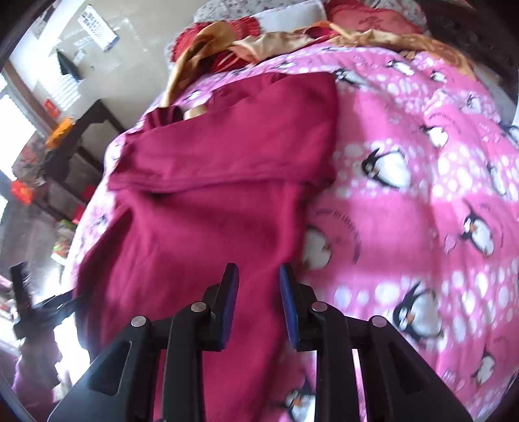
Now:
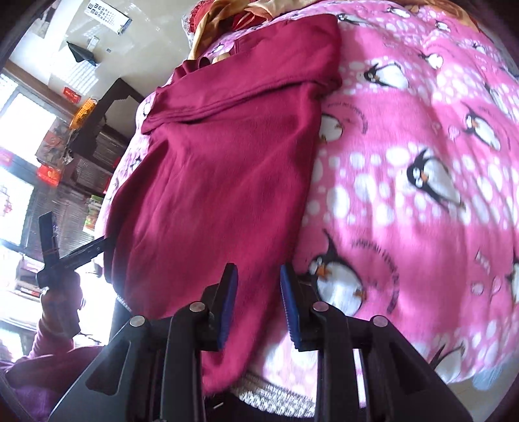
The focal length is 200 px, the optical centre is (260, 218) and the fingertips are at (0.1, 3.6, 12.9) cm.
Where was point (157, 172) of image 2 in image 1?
[122, 247]
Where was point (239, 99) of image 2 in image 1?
[211, 183]
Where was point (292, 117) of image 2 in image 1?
[273, 229]
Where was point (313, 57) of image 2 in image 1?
[305, 140]
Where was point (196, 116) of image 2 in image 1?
[164, 189]
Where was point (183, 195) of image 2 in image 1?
[151, 292]
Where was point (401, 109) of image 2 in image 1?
[401, 225]
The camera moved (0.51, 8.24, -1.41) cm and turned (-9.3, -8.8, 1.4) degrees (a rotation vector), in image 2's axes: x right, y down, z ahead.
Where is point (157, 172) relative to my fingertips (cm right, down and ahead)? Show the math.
Match in image 1: (122, 247)
Lens distortion: too large to triangulate
Depth by eye ≈ 29.8 cm
Right of the camera ≈ -17.2 cm
Down from the camera ≈ -7.6 cm
Offset = (right, down, depth) − fingertips = (-17.2, -7.6, 29.8) − (0.1, 3.6, 12.9) = (-17.3, -11.2, 16.9) cm
If I closed now, would that point be between the fingertips? no
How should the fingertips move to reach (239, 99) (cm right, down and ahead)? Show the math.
Match in image 1: (211, 183)
Lens distortion: too large to triangulate
Depth by eye ≈ 23.0 cm
Right of the camera ≈ -2.7 cm
Down from the camera ≈ -15.7 cm
Offset = (right, down, depth) − fingertips = (-2.7, -15.7, 23.0) − (0.1, 3.6, 12.9) = (-2.8, -19.3, 10.1) cm
If I closed now, would that point be between the fingertips? no
